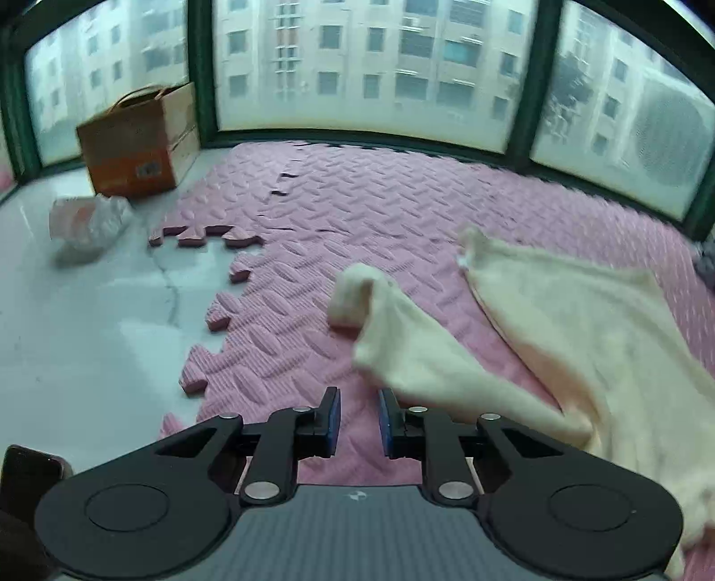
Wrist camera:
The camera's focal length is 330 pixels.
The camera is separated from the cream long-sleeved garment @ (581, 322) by 25.2cm.
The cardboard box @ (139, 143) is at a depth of 34.1cm.
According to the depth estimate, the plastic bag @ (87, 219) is 27.5cm from the camera.
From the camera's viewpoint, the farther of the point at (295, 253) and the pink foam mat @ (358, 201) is the pink foam mat @ (358, 201).
